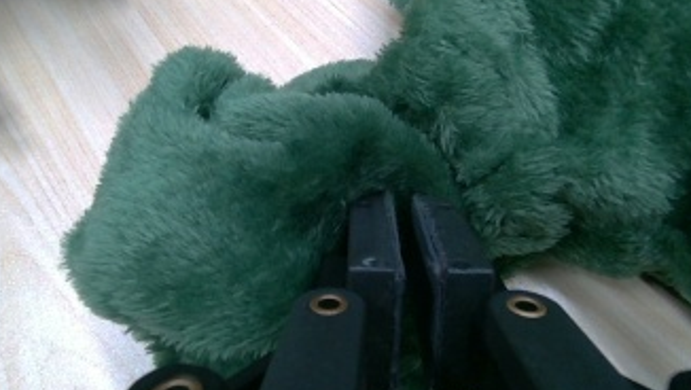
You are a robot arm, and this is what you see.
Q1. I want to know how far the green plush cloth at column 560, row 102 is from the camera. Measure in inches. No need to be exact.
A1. About 4 in from the camera.

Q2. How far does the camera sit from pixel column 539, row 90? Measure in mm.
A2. About 90 mm from the camera.

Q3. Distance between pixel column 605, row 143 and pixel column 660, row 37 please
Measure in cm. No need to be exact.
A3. That's roughly 3 cm.

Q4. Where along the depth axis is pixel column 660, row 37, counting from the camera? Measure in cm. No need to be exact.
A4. Somewhere near 10 cm.

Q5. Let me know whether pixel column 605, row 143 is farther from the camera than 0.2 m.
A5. No.

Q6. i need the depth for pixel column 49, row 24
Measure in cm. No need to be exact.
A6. 19 cm from the camera.

